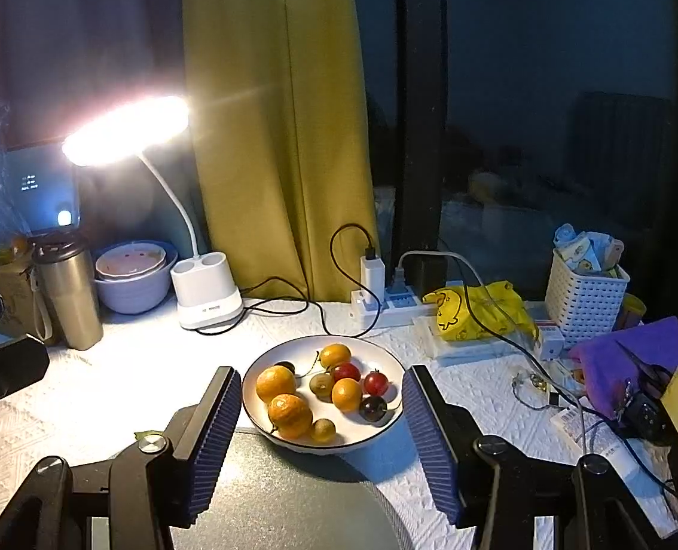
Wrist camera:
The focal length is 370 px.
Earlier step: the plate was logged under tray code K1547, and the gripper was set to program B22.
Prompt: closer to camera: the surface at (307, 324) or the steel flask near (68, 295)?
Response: steel flask near (68, 295)

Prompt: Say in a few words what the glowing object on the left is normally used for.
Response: Lighting up a desk

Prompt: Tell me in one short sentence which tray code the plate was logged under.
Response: The plate was logged under tray code K1547.

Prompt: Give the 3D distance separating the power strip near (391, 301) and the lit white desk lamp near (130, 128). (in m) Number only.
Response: 0.410

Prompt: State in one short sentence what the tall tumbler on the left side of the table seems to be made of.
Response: The tumbler seems to be made of metal.

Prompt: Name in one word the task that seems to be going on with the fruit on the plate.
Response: Sorting

